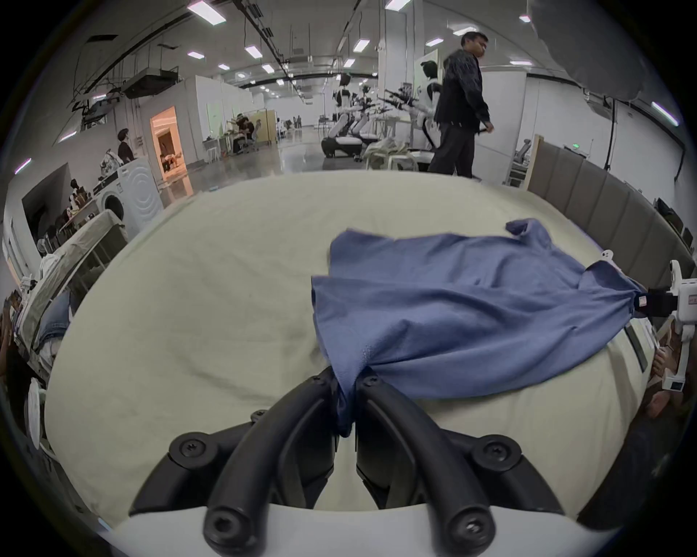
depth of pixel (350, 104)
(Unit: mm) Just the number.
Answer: 2608
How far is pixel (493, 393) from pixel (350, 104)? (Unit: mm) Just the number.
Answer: 3884
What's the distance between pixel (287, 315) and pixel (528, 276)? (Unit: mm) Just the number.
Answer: 412
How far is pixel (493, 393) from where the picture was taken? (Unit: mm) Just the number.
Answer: 155
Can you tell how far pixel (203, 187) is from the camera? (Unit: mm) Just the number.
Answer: 2622
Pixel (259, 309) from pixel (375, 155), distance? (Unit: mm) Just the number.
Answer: 1384
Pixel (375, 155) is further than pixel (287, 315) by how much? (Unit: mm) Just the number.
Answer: 1003
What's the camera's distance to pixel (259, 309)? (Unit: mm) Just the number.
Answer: 264
